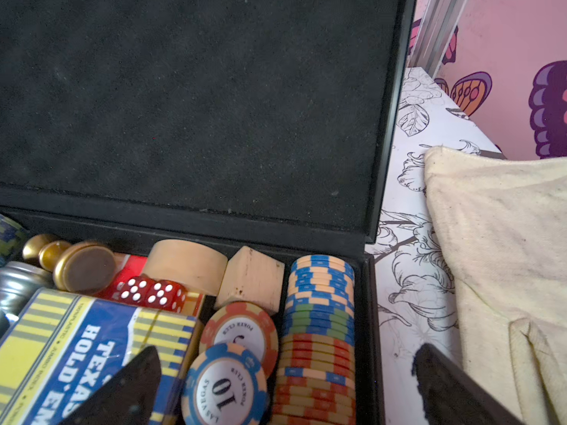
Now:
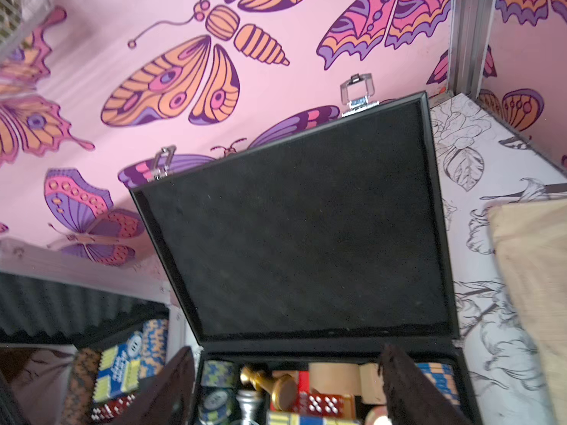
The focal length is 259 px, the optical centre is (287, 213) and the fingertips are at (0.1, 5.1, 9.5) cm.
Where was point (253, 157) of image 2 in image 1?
out of view
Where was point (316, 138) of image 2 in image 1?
out of view
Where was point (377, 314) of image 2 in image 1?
[276, 199]
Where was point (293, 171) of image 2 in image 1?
out of view
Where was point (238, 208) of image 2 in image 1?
out of view
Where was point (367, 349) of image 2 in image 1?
[249, 235]
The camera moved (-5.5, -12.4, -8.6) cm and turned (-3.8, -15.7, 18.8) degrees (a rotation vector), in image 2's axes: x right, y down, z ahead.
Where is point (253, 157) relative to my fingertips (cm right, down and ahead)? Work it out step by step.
Match in image 1: out of view, so can't triangulate
Depth ≈ 24.3 cm
Right of the camera ≈ -3.2 cm
Down from the camera ≈ -4.9 cm
Offset = (right, down, depth) - fingertips = (-3.2, -4.9, 24.3) - (0.1, 5.1, 9.5) = (-3.3, -10.0, 14.8) cm
Between the fingers? no
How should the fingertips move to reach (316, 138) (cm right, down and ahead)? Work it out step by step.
Match in image 1: out of view, so can't triangulate
Depth ≈ 22.0 cm
Right of the camera ≈ 2.4 cm
Down from the camera ≈ -5.9 cm
Offset = (right, down, depth) - fingertips = (2.4, -5.9, 22.0) - (0.1, 5.1, 9.5) = (2.3, -11.0, 12.5) cm
Between the fingers? no
